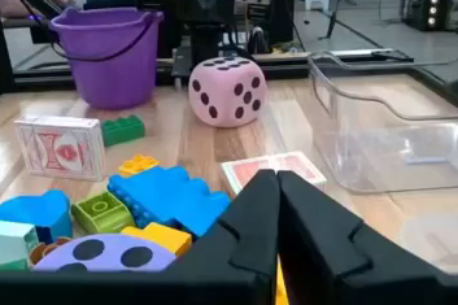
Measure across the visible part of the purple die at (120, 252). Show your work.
Actual size ≈ 6.6 cm
Edges: (51, 252), (170, 252)
Size in the image = 170 − 51 = 119 px
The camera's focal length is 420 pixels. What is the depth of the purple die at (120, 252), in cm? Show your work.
Distance from the camera = focal length × actual size / size in the image = 420 × 6.6 / 119 = 23.3 cm
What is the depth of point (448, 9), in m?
4.753
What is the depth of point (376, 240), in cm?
6.8
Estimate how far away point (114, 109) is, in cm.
64.3
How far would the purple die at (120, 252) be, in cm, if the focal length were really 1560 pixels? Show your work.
Distance from the camera = focal length × actual size / size in the image = 1560 × 6.6 / 119 = 86.5 cm
